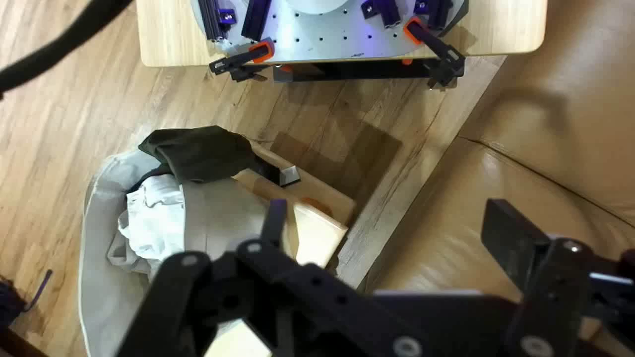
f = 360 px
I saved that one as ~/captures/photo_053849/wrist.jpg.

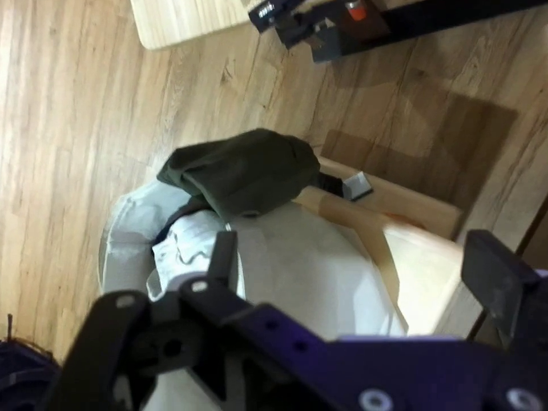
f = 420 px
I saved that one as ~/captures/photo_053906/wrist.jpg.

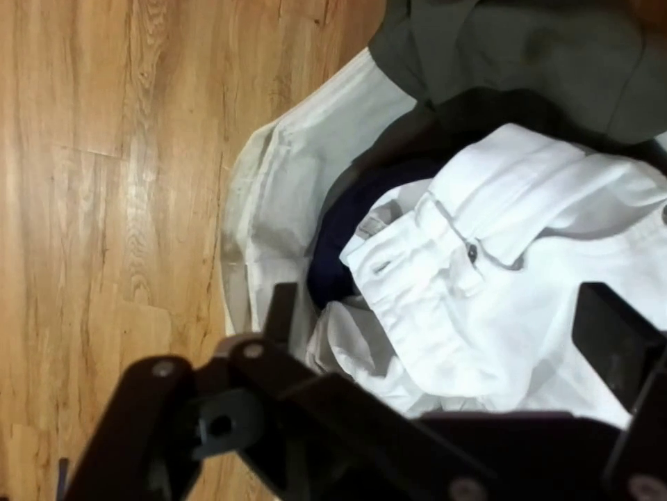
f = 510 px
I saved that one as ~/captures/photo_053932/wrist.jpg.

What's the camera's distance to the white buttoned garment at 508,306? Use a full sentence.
Relative to the camera, the white buttoned garment at 508,306 sits at a depth of 25.4 cm.
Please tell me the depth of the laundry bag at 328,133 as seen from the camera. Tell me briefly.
The depth of the laundry bag at 328,133 is 29.4 cm.
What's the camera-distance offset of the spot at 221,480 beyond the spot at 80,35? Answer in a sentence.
The depth of the spot at 221,480 minus the depth of the spot at 80,35 comes out to 31.7 cm.
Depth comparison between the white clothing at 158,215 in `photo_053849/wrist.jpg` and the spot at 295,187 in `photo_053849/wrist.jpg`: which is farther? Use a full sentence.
From the camera's viewpoint, the farther of the white clothing at 158,215 in `photo_053849/wrist.jpg` and the spot at 295,187 in `photo_053849/wrist.jpg` is the spot at 295,187 in `photo_053849/wrist.jpg`.
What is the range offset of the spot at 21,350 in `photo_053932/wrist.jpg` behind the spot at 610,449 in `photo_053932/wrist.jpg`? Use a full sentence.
Measured from the camera, the spot at 21,350 in `photo_053932/wrist.jpg` sits behind the spot at 610,449 in `photo_053932/wrist.jpg` by 117.8 cm.
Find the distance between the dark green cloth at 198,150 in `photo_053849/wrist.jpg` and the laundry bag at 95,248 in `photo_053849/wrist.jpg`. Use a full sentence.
Measured point to point, the dark green cloth at 198,150 in `photo_053849/wrist.jpg` and the laundry bag at 95,248 in `photo_053849/wrist.jpg` are 31.2 cm apart.
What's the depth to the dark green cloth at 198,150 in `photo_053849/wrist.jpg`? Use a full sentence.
The dark green cloth at 198,150 in `photo_053849/wrist.jpg` has a depth from the camera of 75.8 cm.
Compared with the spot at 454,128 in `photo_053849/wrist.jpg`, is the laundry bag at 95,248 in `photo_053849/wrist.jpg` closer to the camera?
Yes.
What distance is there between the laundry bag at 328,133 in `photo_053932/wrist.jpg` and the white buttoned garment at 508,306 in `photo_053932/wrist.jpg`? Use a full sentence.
The segment joining the laundry bag at 328,133 in `photo_053932/wrist.jpg` and the white buttoned garment at 508,306 in `photo_053932/wrist.jpg` has a length of 13.8 cm.
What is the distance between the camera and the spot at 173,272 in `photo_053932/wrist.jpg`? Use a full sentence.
The spot at 173,272 in `photo_053932/wrist.jpg` appears at a camera distance of 114.7 cm.
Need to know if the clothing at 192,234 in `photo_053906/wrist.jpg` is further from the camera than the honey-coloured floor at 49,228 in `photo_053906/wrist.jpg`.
No.
